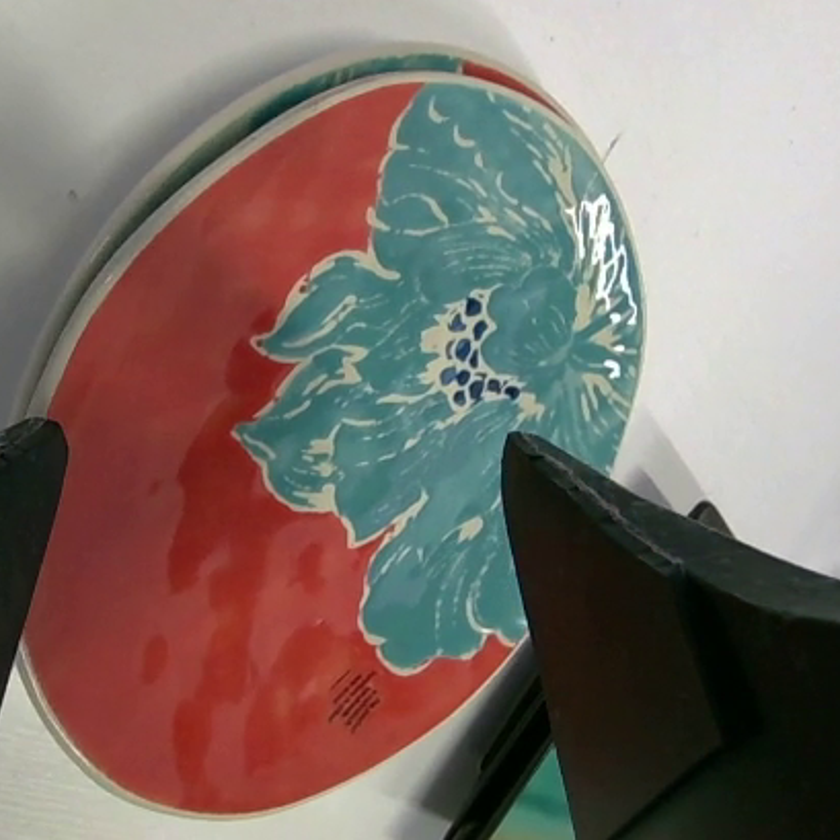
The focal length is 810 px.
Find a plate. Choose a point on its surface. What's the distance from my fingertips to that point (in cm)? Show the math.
Where the fingertips would meet: pixel (277, 444), depth ≈ 14.9 cm
Plate: pixel (290, 378), depth ≈ 20.6 cm
Ahead = object depth - fingertip depth = 20.6 - 14.9 = 5.7 cm
Right of the fingertips ≈ 0.1 cm
Down from the fingertips ≈ -1.0 cm
Straight-line distance = sqrt(ahead^2 + right^2 + down^2) = sqrt(5.7^2 + 0.1^2 + (-1.0)^2) = 5.8 cm
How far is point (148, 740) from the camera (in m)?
0.205
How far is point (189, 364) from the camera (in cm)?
18.4
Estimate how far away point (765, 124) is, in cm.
33.9
